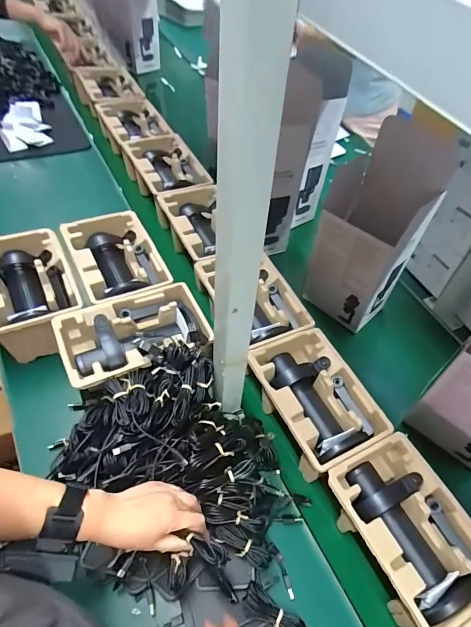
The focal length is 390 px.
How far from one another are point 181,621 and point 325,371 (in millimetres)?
402

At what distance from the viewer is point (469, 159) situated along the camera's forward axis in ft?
2.37

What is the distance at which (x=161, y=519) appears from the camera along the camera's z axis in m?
0.44

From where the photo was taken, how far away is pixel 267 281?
768 mm

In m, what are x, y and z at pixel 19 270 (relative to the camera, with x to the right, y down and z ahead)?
(-0.382, -0.071, 0.750)

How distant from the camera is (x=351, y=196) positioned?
0.80 meters

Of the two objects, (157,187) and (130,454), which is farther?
(157,187)

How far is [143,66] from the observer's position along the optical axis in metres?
1.61

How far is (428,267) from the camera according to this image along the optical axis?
2.875 ft

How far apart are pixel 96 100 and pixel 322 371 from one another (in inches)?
41.89

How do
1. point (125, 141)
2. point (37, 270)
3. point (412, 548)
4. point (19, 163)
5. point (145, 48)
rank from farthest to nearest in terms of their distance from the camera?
1. point (145, 48)
2. point (19, 163)
3. point (125, 141)
4. point (37, 270)
5. point (412, 548)

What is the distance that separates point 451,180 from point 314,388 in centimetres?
48.8

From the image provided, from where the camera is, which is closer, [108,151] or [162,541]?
[162,541]

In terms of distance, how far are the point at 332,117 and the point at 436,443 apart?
0.71 meters

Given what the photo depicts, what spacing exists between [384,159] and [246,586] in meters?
0.74

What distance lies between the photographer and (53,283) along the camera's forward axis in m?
0.74

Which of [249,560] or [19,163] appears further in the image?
[19,163]

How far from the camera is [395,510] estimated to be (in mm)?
521

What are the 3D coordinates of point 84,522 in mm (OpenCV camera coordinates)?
(-159, 225, 413)

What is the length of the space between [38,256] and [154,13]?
57.34 inches

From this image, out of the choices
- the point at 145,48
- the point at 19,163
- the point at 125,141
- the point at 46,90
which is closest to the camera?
the point at 125,141

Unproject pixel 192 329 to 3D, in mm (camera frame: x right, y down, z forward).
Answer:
(-64, 29, 626)

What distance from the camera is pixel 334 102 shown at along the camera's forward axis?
0.84 meters
